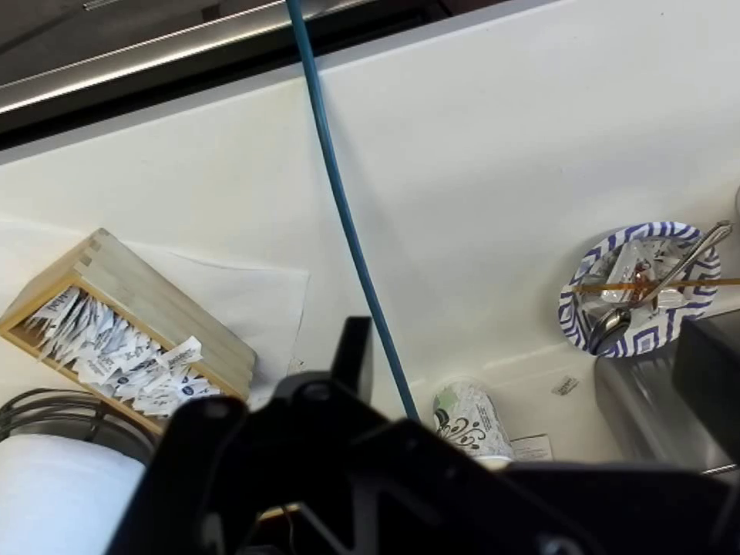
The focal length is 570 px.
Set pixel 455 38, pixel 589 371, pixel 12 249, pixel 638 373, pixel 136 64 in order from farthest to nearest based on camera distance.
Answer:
pixel 589 371, pixel 638 373, pixel 12 249, pixel 136 64, pixel 455 38

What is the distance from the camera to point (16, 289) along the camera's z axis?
499mm

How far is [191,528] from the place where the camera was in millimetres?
82

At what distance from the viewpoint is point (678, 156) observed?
0.456 meters

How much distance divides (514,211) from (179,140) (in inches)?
10.74

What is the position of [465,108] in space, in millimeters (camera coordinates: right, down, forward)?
(73, -129, 426)

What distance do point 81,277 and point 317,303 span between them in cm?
18.9

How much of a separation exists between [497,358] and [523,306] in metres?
0.072

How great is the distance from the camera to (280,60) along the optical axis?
426 millimetres

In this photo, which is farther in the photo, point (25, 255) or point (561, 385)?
point (561, 385)

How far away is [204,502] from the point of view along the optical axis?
0.284 feet

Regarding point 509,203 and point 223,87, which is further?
point 509,203

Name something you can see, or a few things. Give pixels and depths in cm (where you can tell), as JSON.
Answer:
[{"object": "blue-green cable", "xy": [338, 186]}, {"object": "cup", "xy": [470, 415], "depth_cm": 54.1}]

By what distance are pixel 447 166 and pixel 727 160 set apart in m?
0.243

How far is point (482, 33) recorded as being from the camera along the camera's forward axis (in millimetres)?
396

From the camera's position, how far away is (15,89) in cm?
45.7

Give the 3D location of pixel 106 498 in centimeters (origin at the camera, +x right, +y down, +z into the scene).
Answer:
(-23.5, 19.9, 52.9)

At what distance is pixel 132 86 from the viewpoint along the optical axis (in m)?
0.440
